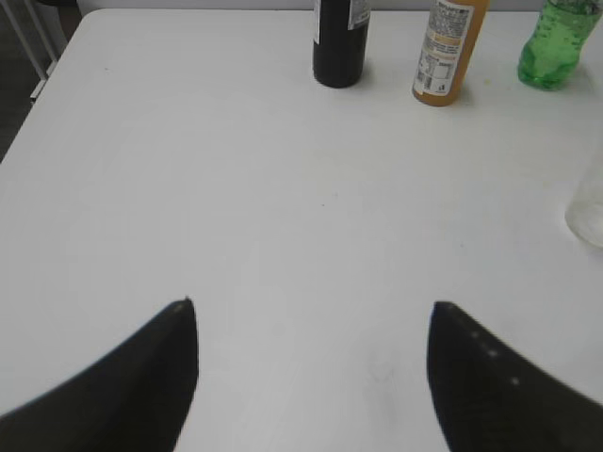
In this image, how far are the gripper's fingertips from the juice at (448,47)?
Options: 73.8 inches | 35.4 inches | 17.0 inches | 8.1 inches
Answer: 17.0 inches
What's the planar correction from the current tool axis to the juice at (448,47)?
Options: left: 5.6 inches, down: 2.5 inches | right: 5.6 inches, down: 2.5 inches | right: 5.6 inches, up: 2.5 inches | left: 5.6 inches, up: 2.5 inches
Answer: right: 5.6 inches, up: 2.5 inches
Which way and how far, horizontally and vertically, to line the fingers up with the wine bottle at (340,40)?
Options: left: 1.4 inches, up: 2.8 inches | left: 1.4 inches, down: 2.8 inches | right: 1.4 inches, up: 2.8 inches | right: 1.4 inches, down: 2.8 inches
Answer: right: 1.4 inches, up: 2.8 inches
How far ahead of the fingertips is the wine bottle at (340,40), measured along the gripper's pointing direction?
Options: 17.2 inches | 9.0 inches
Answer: 17.2 inches
